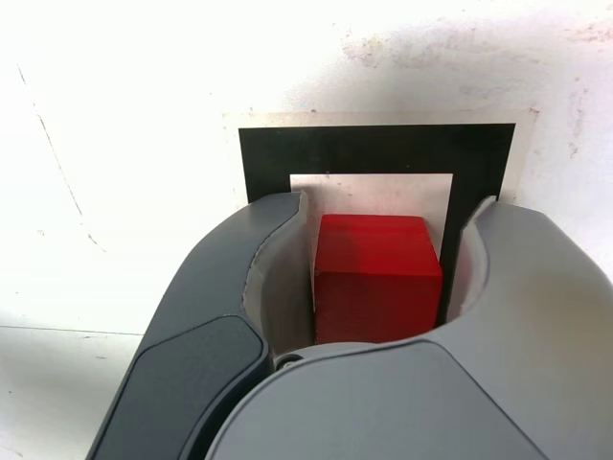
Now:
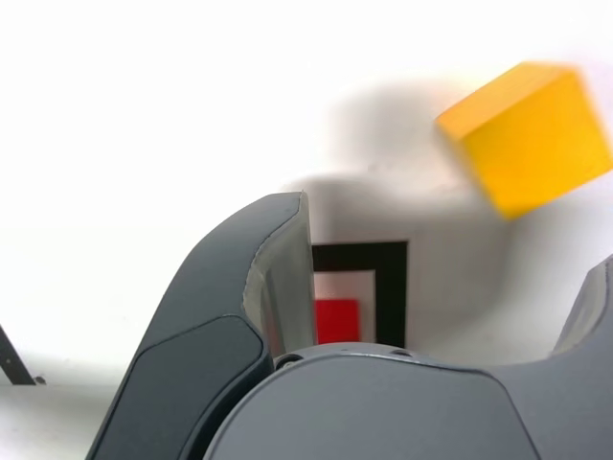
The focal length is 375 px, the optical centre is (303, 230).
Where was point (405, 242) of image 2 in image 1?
[512, 125]
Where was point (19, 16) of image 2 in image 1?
out of view
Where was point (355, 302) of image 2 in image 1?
[422, 220]
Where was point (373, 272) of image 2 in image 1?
[449, 177]
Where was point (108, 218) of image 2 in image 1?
[61, 75]
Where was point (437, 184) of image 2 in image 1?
[584, 23]
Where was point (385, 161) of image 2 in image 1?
out of view
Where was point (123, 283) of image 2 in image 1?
[86, 182]
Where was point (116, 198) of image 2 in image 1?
[71, 39]
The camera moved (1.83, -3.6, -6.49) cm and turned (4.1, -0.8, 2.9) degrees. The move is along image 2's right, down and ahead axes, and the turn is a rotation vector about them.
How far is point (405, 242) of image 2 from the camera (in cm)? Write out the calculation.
Same point in image 1: (512, 125)
Lens distortion: small
With the camera's turn undone = (512, 125) rotated by (-4.1, 0.8, -2.9) degrees = (510, 142)
Parallax in x = 510 − 405 = 105 px
Pixels from centre = 510 − 303 = 207 px
Depth = (focal length × move right − pixels from centre × move ahead) ÷ parallax = (375 × 1.83 − 207 × (-6.49)) ÷ 105 = (686.25 − (-1343.43)) ÷ 105 = 2029.68 ÷ 105 = 19.3 cm
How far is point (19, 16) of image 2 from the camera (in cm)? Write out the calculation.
Same point in image 1: out of view, so can't triangulate
Depth by eye ≈ 16.4 cm
